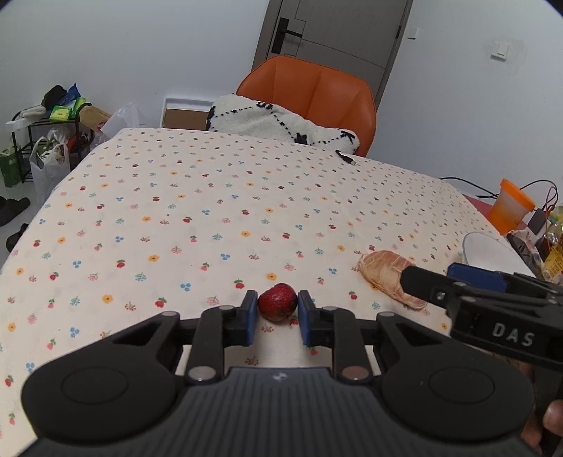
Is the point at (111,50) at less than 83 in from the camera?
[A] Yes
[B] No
[A] Yes
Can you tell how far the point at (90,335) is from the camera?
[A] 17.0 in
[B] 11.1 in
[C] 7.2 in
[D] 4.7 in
[D] 4.7 in
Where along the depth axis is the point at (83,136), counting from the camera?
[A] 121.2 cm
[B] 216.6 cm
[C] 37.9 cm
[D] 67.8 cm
[A] 121.2 cm
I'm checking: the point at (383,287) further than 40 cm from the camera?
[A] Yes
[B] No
[B] No
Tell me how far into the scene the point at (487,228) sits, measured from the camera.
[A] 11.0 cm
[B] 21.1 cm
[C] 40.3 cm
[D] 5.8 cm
[C] 40.3 cm
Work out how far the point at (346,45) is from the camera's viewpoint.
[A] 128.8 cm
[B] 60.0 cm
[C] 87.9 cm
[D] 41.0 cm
[A] 128.8 cm
